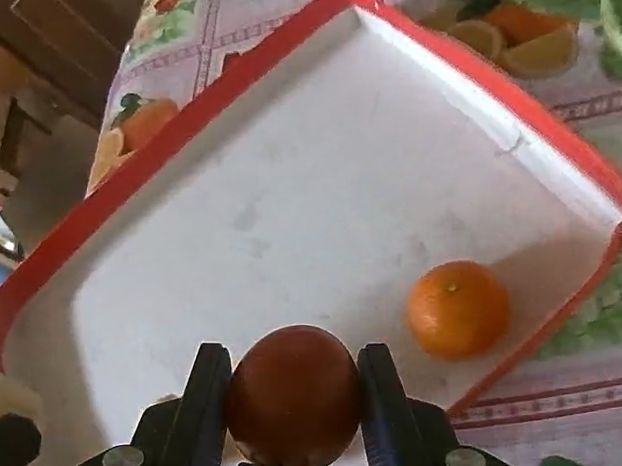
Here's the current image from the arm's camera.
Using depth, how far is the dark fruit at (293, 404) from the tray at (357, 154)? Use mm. Best guess: 165 millimetres.
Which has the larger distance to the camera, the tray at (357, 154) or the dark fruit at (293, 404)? Farther: the tray
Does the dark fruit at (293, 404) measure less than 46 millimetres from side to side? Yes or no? yes
